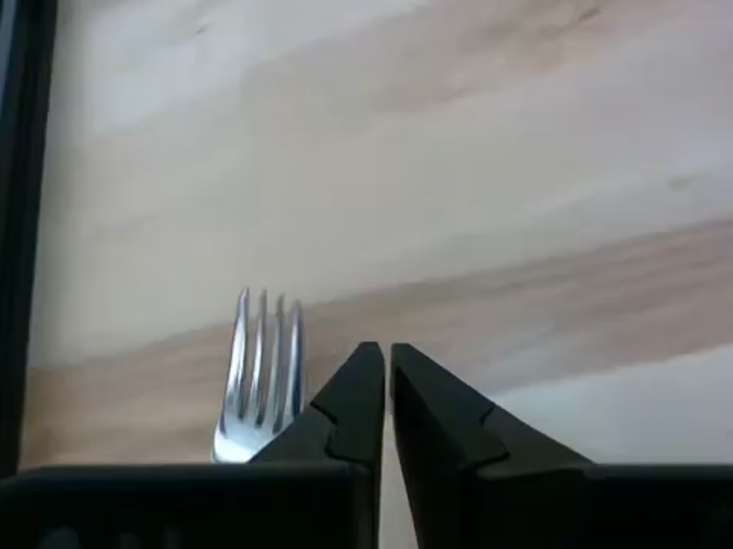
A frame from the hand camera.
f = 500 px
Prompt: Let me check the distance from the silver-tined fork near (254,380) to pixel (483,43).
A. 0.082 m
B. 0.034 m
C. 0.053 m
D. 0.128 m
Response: D

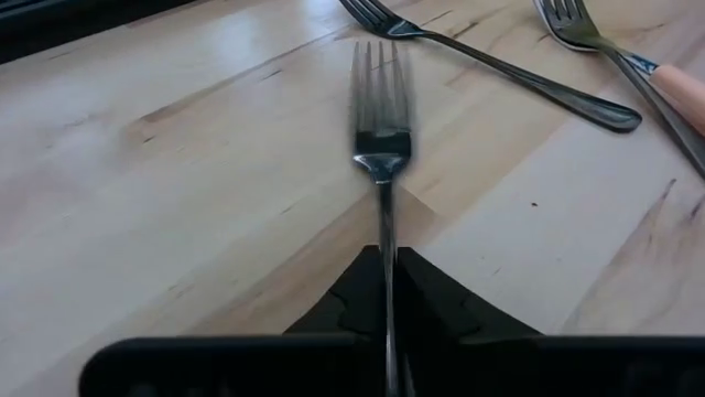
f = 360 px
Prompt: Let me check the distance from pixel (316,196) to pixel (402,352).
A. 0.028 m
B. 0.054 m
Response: B

